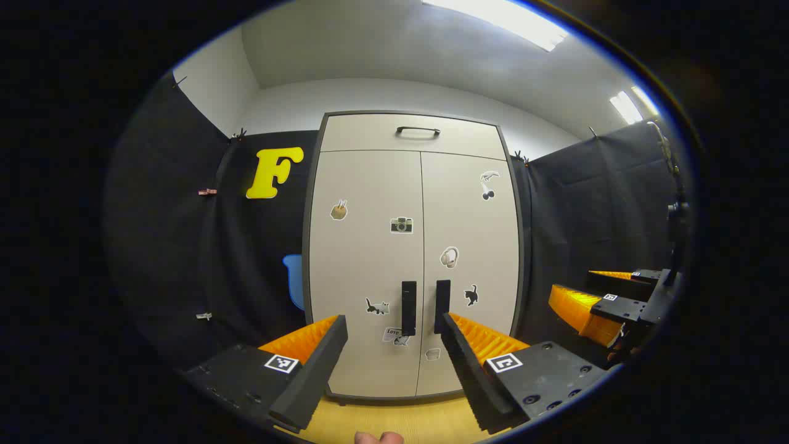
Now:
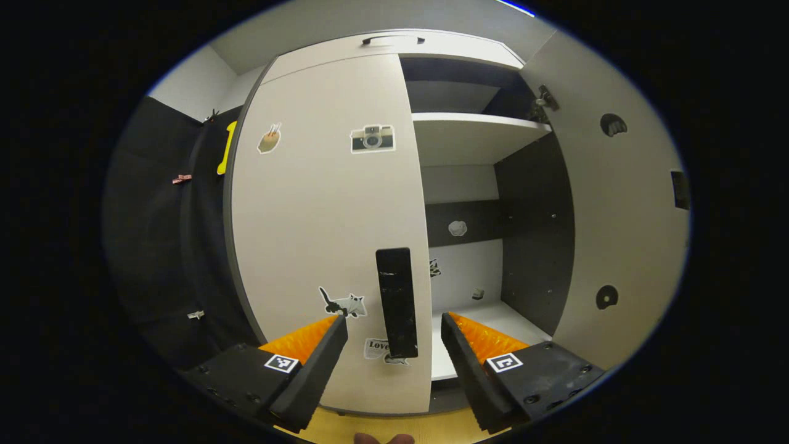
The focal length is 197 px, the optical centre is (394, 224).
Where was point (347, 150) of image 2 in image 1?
[388, 230]
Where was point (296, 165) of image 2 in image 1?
[358, 233]
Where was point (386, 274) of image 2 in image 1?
[405, 291]
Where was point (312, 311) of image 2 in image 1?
[358, 312]
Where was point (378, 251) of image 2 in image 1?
[403, 282]
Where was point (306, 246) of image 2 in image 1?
[361, 277]
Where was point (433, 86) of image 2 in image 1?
hidden
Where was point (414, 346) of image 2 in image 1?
[414, 329]
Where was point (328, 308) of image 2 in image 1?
[368, 309]
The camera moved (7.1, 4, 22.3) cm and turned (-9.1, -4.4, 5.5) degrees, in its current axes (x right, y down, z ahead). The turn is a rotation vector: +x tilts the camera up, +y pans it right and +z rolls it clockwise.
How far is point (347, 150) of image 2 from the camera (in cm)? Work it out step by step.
In image 1: (388, 230)
Lens distortion: too large to triangulate
Depth by eye ≈ 20.4 cm
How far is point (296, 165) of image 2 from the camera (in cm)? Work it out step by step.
In image 1: (358, 233)
Lens distortion: too large to triangulate
Depth by eye ≈ 20.5 cm
